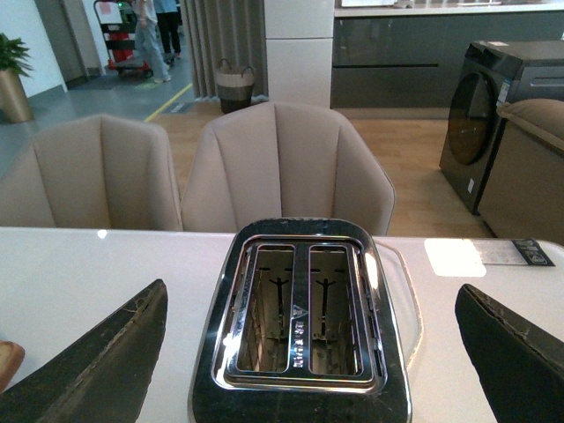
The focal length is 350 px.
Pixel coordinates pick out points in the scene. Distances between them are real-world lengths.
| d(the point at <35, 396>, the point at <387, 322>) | 26 cm |
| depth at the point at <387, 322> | 28 cm |
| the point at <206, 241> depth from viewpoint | 71 cm |
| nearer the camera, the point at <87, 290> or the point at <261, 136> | The point at <87, 290> |
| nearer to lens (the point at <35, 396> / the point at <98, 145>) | The point at <35, 396> |
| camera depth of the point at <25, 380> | 6 cm |
